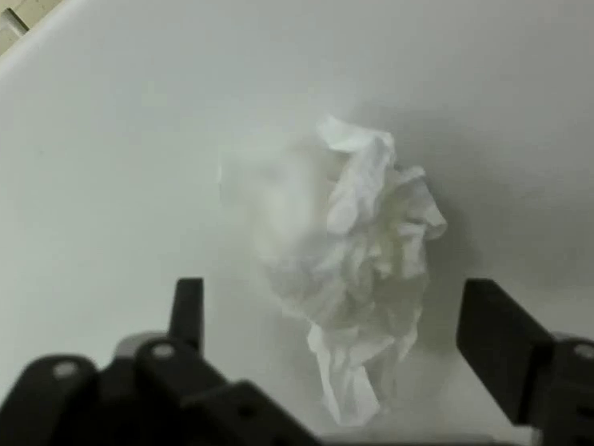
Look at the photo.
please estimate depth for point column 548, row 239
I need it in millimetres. Roughly 192 millimetres
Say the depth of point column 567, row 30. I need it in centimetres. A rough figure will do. Roughly 16 centimetres
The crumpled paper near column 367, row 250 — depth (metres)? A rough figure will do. Roughly 0.16 metres
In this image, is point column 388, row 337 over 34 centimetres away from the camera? No
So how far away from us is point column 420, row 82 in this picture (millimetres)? Roughly 160 millimetres
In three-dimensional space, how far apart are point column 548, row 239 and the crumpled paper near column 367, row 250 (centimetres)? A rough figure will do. Roughly 6 centimetres
